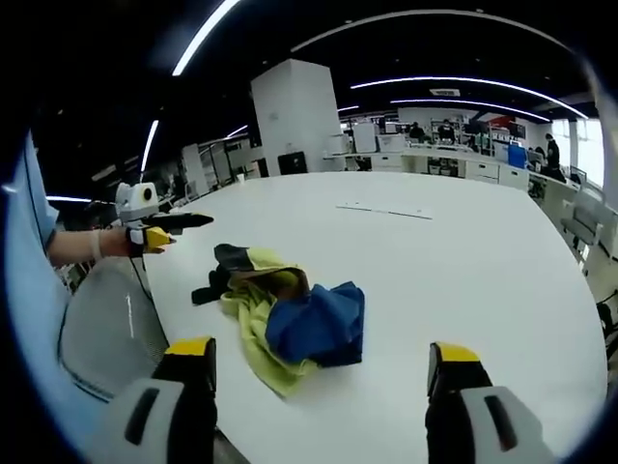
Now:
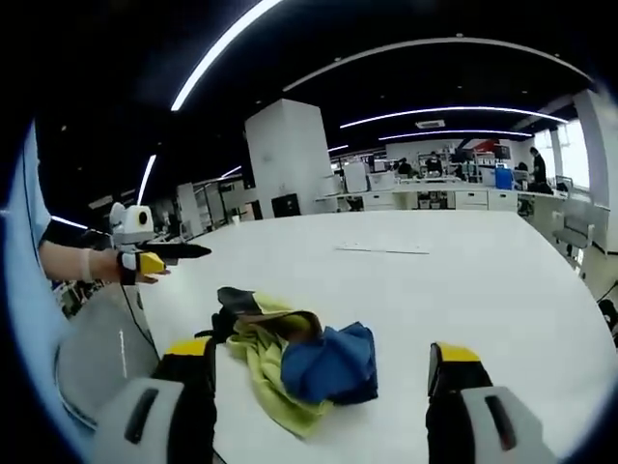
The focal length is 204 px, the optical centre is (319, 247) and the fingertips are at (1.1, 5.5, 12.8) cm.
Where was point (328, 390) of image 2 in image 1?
[310, 349]
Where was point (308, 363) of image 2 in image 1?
[290, 320]
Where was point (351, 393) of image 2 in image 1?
[332, 354]
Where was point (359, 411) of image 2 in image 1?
[342, 374]
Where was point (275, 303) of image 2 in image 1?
[267, 258]
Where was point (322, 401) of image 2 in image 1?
[303, 361]
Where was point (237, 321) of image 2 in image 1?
[230, 278]
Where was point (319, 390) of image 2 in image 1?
[300, 348]
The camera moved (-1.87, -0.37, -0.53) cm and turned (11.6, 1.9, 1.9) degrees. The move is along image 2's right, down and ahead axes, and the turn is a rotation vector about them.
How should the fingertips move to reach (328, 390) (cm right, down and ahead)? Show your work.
Match in image 1: (310, 349)
Lens distortion: too large to triangulate
Depth ≈ 14.5 cm
Right of the camera ≈ 0.8 cm
Down from the camera ≈ 12.3 cm
From the fingertips = (right, down, depth) - fingertips = (0.8, 12.3, 14.5) - (1.1, 5.5, 12.8) = (-0.3, 6.8, 1.7) cm
Would closing now pinch that exact spot? no
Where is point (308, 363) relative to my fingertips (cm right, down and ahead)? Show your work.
Match in image 1: (290, 320)
Lens distortion: large, but it has little effect on this depth
With the camera's turn undone = (290, 320) rotated by (-11.6, -1.9, -1.9) degrees = (283, 373)
Shift in x = 283 - 308 = -25 px
Pixels from centre = 283 - 319 = -36 px
Depth = (focal length · move right - pixels from centre · move ahead) / shift = (204 · (-1.87) - (-36) · (-0.53)) / (-25) = (-381.48 - 19.08) / (-25) = -400.56 / (-25) = 16.0 cm
Right of the camera ≈ -1.0 cm
Down from the camera ≈ 10.3 cm
From the fingertips = (right, down, depth) - fingertips = (-1.0, 10.3, 16.0) - (1.1, 5.5, 12.8) = (-2.1, 4.8, 3.2) cm
Would closing now pinch that exact spot? no
